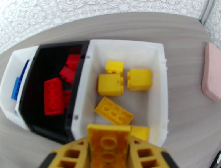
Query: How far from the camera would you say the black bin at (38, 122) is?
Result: 20.3 cm
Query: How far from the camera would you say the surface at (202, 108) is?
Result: 18.5 cm
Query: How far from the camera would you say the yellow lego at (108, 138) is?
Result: 6.7 cm
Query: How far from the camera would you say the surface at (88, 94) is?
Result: 16.4 cm
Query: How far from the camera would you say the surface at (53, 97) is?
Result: 19.3 cm
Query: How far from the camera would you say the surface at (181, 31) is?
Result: 26.6 cm
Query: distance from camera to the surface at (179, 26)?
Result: 27.4 cm
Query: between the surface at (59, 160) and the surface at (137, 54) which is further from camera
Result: The surface at (137, 54)
